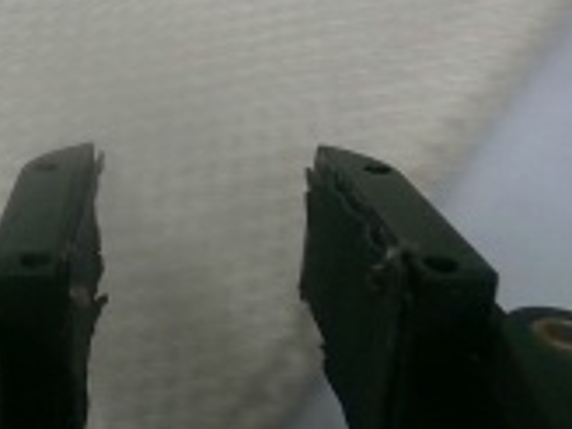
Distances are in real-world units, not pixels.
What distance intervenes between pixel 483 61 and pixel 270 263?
0.064 metres

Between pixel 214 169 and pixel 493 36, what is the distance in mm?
64

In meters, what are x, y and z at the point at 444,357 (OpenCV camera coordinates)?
(0.015, 0.014, 0.078)

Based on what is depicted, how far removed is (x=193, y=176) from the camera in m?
0.133

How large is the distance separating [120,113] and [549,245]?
0.078m

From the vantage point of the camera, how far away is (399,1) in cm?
15.8

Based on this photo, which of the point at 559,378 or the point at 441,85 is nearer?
the point at 559,378

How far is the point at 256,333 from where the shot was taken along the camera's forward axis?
11.4 cm

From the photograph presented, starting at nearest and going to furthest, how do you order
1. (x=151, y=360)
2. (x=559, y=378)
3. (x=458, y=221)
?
(x=559, y=378)
(x=151, y=360)
(x=458, y=221)

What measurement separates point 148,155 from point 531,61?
77 millimetres

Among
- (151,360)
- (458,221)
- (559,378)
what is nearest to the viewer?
(559,378)

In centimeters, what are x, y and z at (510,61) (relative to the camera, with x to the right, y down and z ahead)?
(4.2, -3.0, 15.7)

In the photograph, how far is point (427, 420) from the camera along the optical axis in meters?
0.079

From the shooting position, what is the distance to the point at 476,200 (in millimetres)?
143

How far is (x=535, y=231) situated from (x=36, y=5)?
10.1cm

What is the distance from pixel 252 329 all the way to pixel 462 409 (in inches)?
1.66

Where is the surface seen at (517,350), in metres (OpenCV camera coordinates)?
(0.020, 0.012, 0.072)

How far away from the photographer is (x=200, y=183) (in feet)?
0.437

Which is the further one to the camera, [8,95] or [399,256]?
[8,95]

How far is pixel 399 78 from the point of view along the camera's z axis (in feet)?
0.492

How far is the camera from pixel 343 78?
5.82 inches

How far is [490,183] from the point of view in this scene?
0.145 m

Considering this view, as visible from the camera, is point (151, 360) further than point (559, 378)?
Yes
